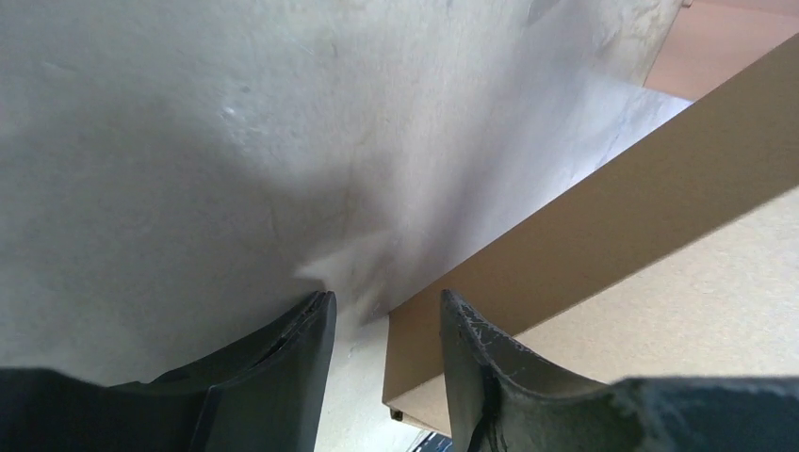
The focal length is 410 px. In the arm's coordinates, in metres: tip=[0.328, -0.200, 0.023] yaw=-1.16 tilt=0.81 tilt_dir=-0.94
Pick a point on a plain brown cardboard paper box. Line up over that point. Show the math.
Plain brown cardboard paper box: pixel (625, 231)
Spot straight below the gripper: (354, 274)
Gap right in the image ≈ 0.049 m
Gap up in the image ≈ 0.037 m
Image right, in the arm's axes = (cos(yaw), sin(yaw)) = (cos(-1.16), sin(-1.16)) = (0.399, -0.917)
Image up, in the arm's axes = (-sin(yaw), cos(yaw)) = (0.917, 0.399)
Move = gap right · image right + gap up · image up = 0.049 · (0.399, -0.917) + 0.037 · (0.917, 0.399) = (0.053, -0.030) m
New position = tip + move = (0.328, -0.200) + (0.053, -0.030) = (0.381, -0.230) m
Distance to move = √(0.053² + (-0.030)²) = 0.061 m
Already lined up (within 0.02 m)? 0.061 ≥ 0.02, so no
